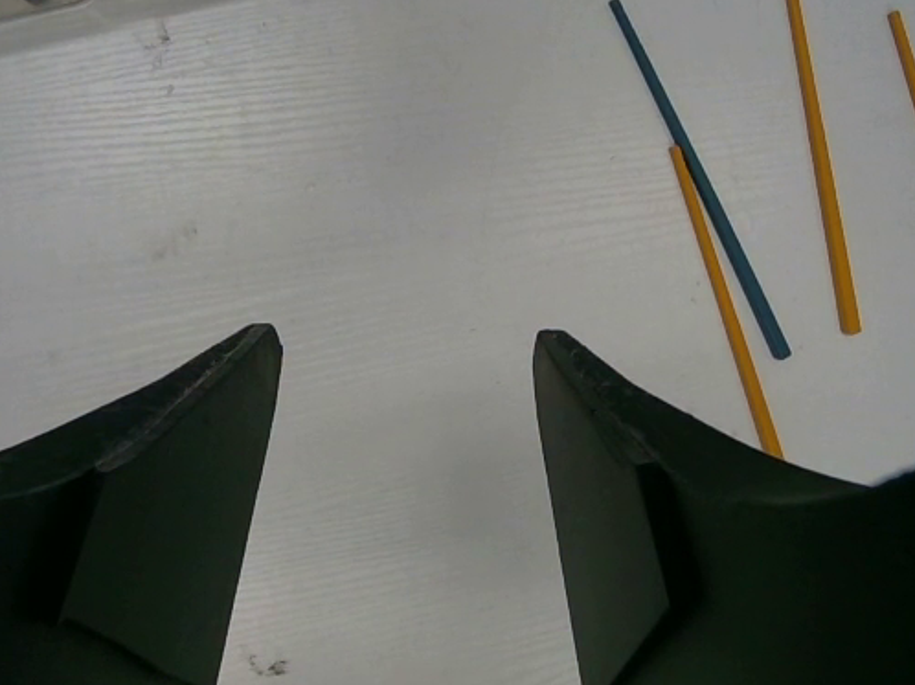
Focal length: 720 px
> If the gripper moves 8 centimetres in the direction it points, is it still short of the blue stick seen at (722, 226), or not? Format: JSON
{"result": true}
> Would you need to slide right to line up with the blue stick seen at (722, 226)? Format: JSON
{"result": true}
